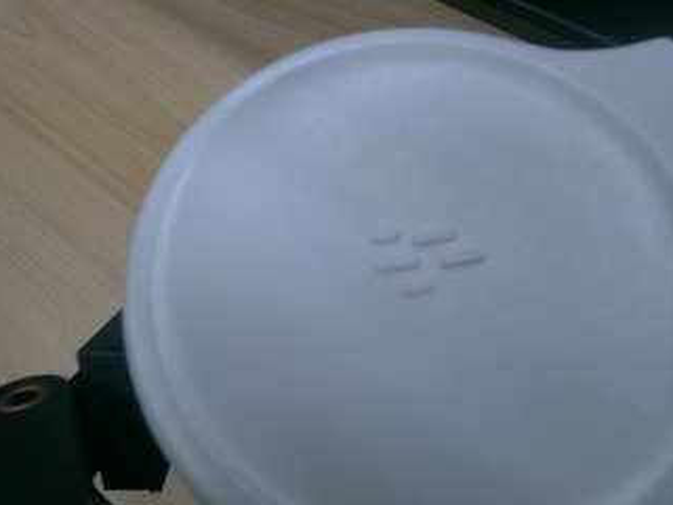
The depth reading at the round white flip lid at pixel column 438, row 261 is 0.054 m.
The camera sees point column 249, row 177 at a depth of 0.058 m.
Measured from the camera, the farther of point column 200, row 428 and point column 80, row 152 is point column 80, row 152.
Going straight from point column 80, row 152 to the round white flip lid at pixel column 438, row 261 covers 0.209 m.
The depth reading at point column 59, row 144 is 0.213 m.
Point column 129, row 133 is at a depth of 0.213 m.
